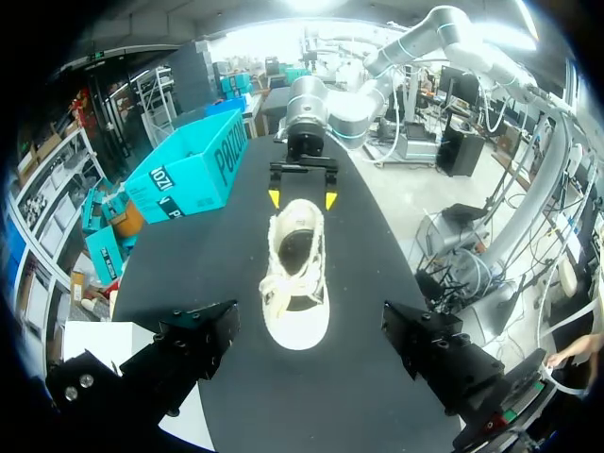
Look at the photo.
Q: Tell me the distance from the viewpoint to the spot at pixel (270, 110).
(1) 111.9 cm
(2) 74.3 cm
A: (1) 111.9 cm
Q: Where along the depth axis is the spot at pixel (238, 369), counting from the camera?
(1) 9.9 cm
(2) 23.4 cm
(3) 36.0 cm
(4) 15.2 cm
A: (2) 23.4 cm
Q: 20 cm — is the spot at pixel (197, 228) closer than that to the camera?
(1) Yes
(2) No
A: (2) No
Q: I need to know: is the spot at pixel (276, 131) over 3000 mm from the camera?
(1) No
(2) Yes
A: (1) No
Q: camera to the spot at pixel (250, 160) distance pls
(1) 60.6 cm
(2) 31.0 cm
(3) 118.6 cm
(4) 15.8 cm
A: (1) 60.6 cm
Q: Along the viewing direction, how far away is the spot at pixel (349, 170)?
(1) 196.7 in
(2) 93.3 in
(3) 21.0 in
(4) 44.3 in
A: (3) 21.0 in
